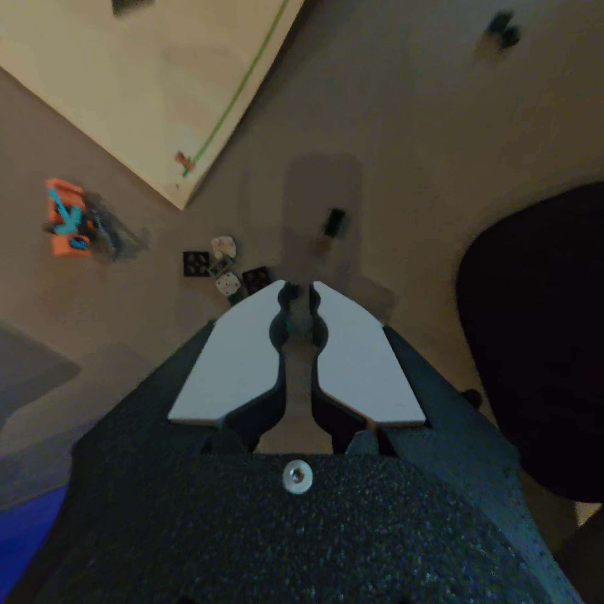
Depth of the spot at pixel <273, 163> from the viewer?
6.2 inches
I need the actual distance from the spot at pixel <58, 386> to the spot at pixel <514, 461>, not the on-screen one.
12.3 inches
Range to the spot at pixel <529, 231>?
5.6 inches
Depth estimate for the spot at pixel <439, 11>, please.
5.6 inches
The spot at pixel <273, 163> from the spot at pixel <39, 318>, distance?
7.5 inches
